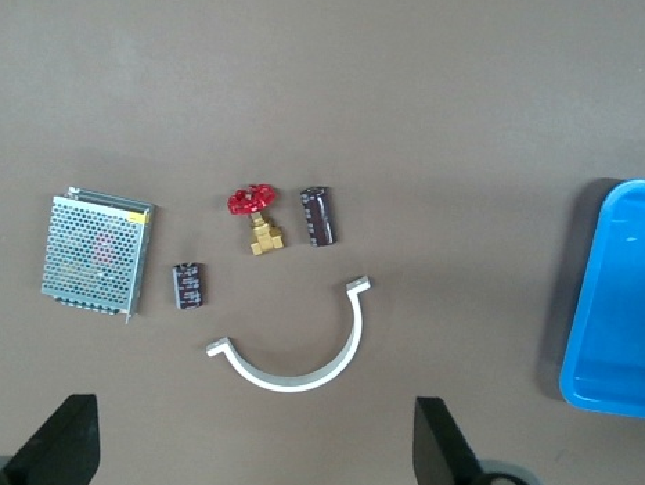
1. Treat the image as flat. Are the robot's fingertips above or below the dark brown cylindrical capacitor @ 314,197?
below
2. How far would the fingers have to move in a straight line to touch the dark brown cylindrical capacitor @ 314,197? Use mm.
420 mm
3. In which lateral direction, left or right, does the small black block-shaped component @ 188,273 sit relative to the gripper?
left
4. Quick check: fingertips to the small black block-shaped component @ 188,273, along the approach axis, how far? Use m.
0.422 m
